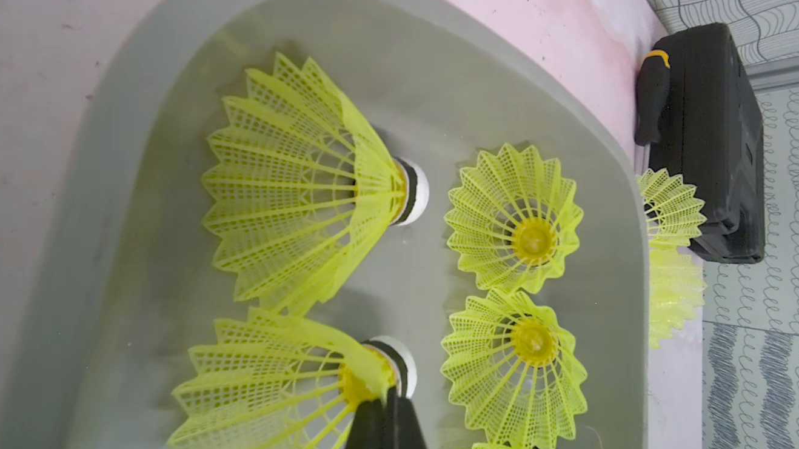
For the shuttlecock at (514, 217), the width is 5.6 cm.
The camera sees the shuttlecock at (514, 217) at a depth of 19.9 cm.
